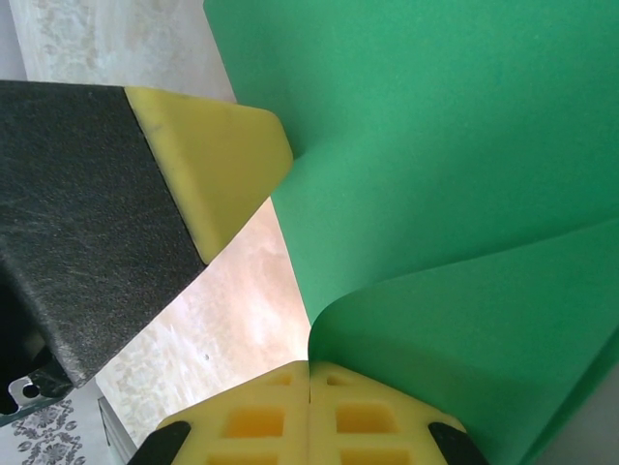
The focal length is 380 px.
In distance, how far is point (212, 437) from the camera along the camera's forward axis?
59mm

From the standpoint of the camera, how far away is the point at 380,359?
81 mm

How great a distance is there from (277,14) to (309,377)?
89 mm

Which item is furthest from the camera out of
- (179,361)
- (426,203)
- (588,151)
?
(179,361)

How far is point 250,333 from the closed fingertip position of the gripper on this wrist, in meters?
0.055

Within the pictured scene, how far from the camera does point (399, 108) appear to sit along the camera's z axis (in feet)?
0.251

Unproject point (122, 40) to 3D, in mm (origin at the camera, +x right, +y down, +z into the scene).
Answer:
(-93, -98, 187)

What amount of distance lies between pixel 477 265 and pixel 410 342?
0.82 inches

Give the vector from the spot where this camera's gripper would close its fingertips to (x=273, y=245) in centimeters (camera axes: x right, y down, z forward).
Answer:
(-1.2, -3.2, 2.6)

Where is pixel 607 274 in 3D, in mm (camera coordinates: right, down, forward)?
(43, 6, 54)

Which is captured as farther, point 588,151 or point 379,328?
point 379,328

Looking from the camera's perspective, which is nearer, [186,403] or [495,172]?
[495,172]

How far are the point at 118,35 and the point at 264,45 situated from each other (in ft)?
0.429

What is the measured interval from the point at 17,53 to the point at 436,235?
600 millimetres

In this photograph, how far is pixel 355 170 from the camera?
0.089 meters

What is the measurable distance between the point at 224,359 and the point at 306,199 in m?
0.096

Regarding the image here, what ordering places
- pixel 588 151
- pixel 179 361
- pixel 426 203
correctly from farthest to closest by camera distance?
pixel 179 361
pixel 426 203
pixel 588 151

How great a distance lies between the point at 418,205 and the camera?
7.8cm

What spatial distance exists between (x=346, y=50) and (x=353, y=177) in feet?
0.091

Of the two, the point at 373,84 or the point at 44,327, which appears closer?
the point at 44,327

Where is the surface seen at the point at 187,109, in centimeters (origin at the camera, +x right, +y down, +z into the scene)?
(-2.0, -2.0, 6.0)

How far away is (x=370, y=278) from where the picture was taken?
0.092m

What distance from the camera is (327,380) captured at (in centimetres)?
8.0

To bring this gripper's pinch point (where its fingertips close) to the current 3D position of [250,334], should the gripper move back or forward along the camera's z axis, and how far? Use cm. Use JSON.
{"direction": "forward", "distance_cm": 4.9}

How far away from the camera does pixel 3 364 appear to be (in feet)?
0.221

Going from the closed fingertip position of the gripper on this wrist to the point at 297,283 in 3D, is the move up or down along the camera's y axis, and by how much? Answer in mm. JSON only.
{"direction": "up", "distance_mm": 21}

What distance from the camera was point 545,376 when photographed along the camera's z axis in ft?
0.205
